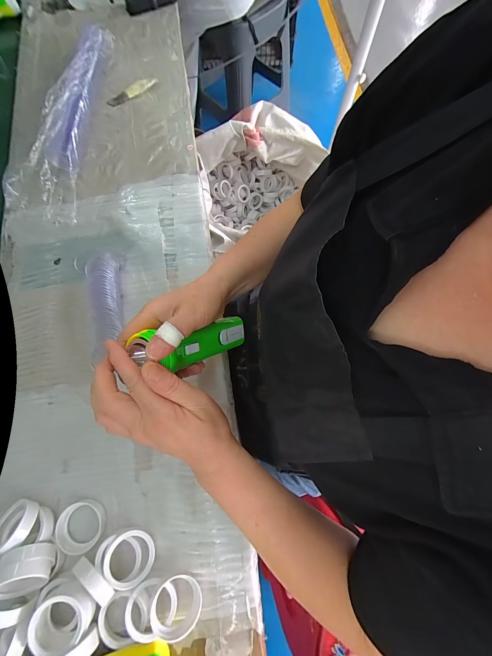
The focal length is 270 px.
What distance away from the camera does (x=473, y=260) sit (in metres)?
0.140

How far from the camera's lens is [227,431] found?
0.856ft

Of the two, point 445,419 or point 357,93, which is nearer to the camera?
point 445,419

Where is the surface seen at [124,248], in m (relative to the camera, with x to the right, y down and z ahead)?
(-0.186, -0.122, 0.412)

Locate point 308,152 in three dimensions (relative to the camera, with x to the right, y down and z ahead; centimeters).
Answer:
(17.4, -48.5, 74.7)

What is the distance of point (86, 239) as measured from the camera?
1.342ft

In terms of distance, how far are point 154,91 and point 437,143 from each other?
1.674 feet

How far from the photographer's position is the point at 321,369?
0.664ft

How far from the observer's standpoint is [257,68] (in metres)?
1.156

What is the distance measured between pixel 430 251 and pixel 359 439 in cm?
12.3

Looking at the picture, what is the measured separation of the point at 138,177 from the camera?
441mm

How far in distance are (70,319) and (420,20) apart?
7.535 feet

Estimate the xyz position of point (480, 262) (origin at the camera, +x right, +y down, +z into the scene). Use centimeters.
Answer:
(11.9, -3.3, 13.8)

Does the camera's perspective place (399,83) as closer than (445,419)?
No

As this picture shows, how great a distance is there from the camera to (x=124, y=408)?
0.228 meters

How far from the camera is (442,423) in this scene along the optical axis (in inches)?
5.04

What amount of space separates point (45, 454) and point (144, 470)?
123 millimetres

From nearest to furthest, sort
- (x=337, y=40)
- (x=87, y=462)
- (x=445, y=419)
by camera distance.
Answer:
(x=445, y=419), (x=87, y=462), (x=337, y=40)

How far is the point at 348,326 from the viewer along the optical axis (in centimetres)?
18.5

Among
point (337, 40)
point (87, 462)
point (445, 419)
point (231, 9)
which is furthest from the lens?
point (337, 40)

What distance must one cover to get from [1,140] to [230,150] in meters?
0.483

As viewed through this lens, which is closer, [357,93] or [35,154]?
[35,154]

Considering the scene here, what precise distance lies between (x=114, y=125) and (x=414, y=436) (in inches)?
22.94
